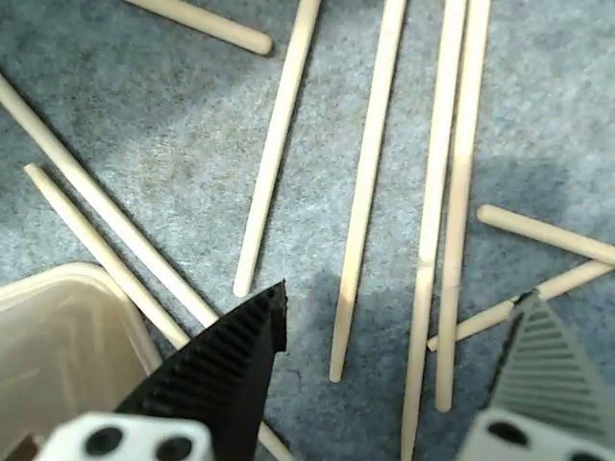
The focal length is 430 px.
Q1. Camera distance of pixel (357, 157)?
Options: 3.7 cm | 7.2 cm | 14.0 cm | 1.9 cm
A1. 14.0 cm

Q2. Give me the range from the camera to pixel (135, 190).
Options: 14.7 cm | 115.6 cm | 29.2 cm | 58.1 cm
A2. 14.7 cm

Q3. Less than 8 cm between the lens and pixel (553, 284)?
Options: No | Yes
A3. No

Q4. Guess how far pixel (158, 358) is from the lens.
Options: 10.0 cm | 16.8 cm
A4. 16.8 cm

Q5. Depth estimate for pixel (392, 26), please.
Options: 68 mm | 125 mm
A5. 125 mm

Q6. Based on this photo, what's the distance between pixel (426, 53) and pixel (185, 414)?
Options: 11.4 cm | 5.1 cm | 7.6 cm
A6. 11.4 cm

